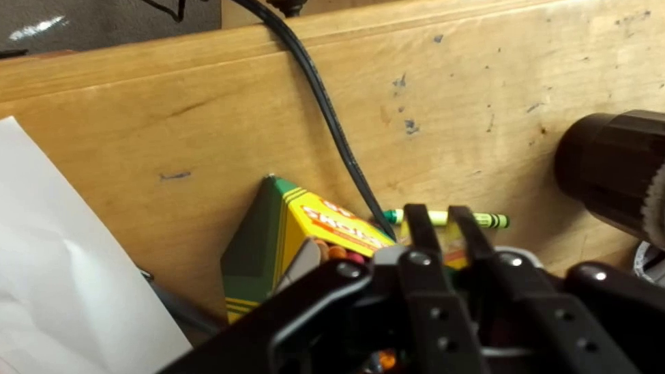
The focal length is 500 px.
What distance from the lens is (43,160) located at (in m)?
0.197

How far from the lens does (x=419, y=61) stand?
0.273 meters

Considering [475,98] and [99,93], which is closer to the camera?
[99,93]

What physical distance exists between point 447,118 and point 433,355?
22.0 centimetres

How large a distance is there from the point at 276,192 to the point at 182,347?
94mm

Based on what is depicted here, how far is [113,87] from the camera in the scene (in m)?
0.232

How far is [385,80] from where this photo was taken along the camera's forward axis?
0.270m

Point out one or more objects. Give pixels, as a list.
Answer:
- black cable (319, 89)
- light green crayon (490, 220)

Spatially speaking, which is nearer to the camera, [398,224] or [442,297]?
[442,297]

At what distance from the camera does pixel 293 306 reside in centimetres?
10.7

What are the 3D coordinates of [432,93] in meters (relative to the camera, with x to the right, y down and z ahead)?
(0.056, -0.053, 0.280)

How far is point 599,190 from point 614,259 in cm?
10.9

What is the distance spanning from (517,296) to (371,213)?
0.184 meters

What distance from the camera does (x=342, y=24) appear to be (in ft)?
0.854

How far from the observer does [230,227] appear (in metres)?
0.268

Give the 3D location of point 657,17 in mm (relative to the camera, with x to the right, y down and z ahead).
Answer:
(206, -107, 312)

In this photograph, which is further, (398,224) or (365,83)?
(398,224)

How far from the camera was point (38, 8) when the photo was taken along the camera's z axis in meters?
0.850
